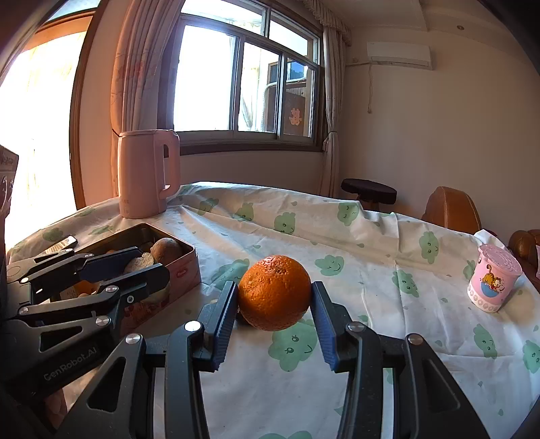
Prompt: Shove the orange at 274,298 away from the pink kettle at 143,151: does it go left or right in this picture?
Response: right

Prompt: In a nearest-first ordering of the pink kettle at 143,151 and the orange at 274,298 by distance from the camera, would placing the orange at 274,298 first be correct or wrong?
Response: correct

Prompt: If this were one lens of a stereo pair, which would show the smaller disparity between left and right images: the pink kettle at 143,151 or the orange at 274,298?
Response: the pink kettle

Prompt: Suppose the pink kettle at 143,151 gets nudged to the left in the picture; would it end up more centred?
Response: no

